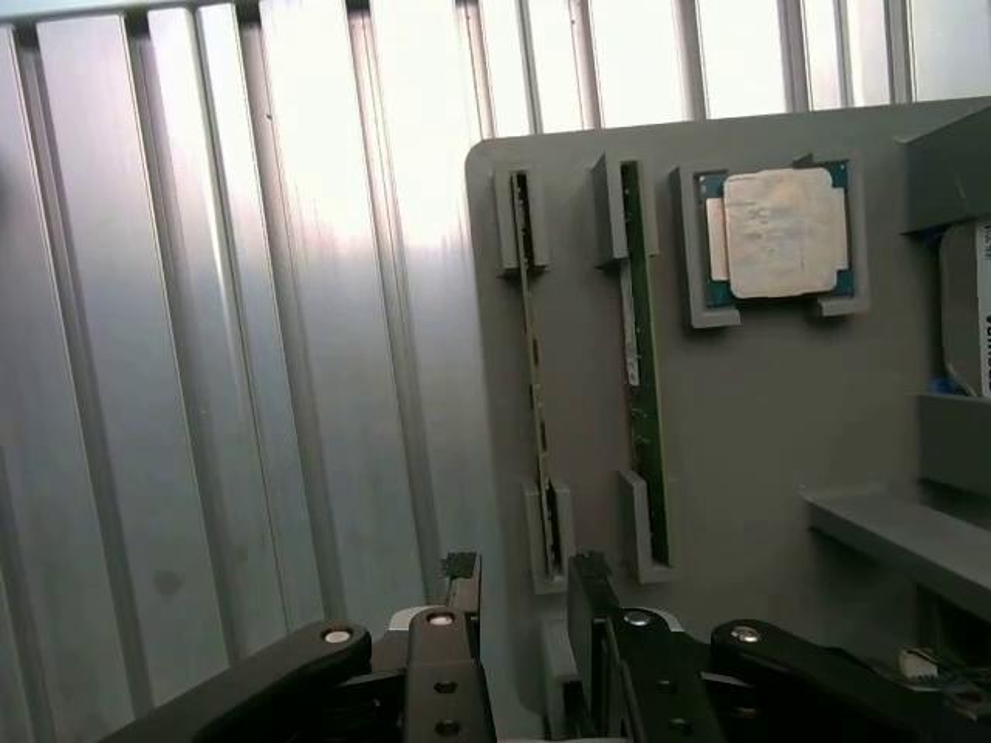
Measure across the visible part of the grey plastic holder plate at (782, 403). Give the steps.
Actual size ≈ 16.6 cm
Opposite edges: (490, 412), (928, 376)
Apparent size = √((928 − 490)² + (412 − 376)²) = 439 px
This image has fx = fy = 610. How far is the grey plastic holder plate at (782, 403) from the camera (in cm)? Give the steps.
Depth = focal length × actual size ÷ apparent size = 610 × 16.6 ÷ 439 = 23.1 cm
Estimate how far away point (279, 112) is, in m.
0.226
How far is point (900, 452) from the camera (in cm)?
23.0
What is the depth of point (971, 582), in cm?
15.6
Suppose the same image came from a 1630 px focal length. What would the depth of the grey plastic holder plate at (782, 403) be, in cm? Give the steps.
Depth = focal length × actual size ÷ apparent size = 1630 × 16.6 ÷ 439 = 61.6 cm
